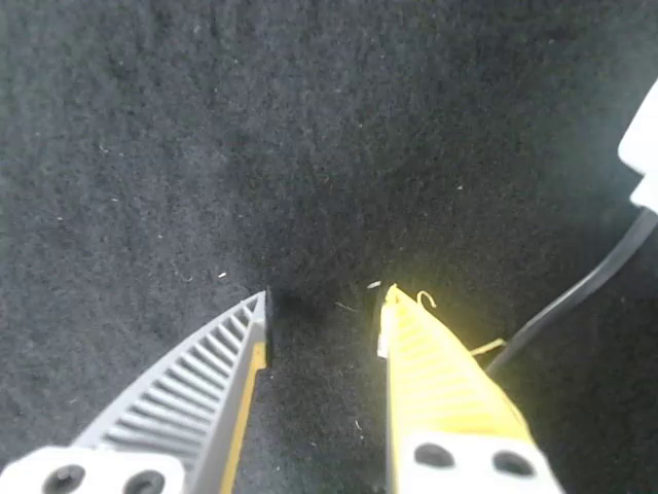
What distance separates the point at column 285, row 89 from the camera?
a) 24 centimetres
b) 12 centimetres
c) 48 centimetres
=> b)
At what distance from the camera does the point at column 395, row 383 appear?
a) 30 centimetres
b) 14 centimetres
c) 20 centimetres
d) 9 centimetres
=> d)
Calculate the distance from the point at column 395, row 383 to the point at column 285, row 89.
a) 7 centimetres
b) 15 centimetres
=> a)
